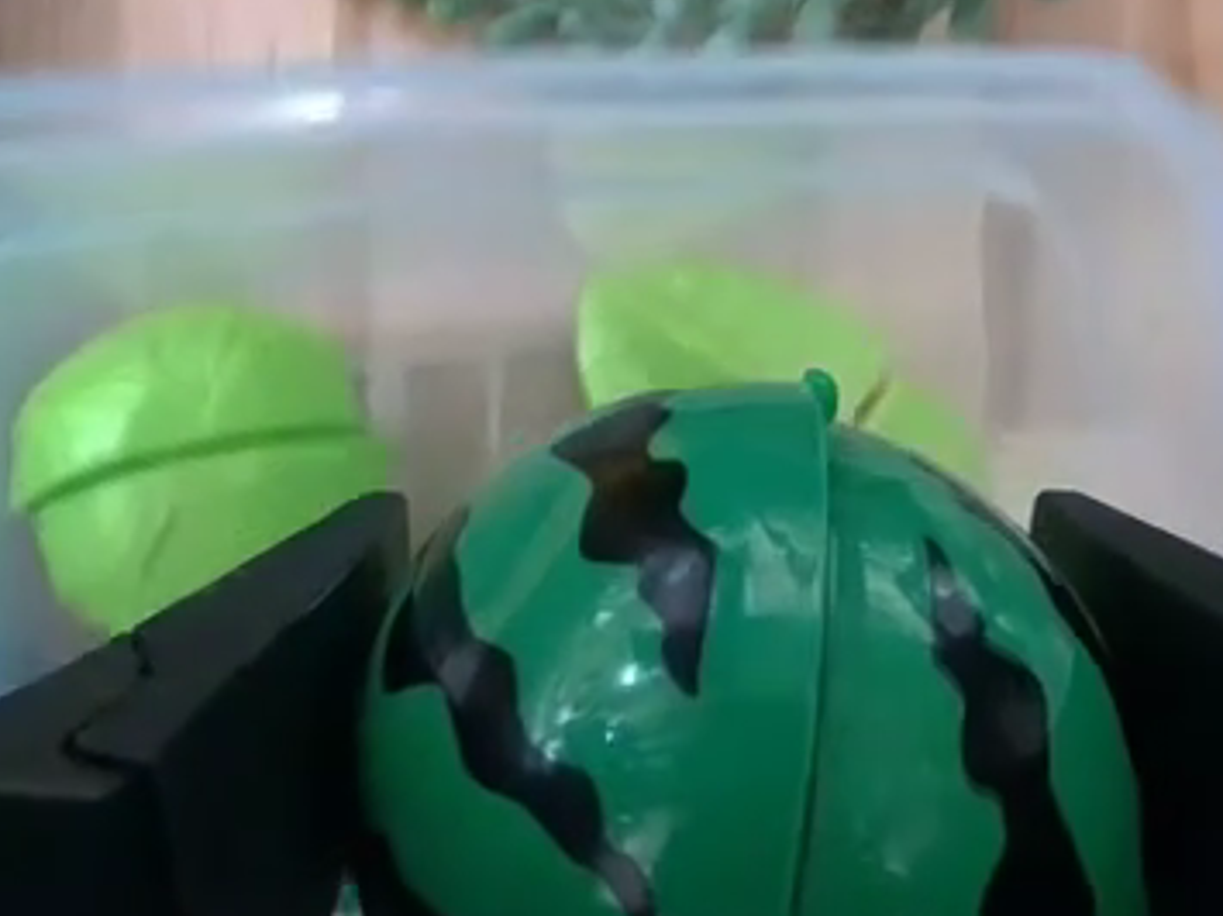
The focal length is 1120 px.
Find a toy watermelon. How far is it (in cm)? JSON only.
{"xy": [745, 676], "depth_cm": 7.1}
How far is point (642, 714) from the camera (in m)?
0.071
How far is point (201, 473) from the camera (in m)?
0.145
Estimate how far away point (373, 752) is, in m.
0.081
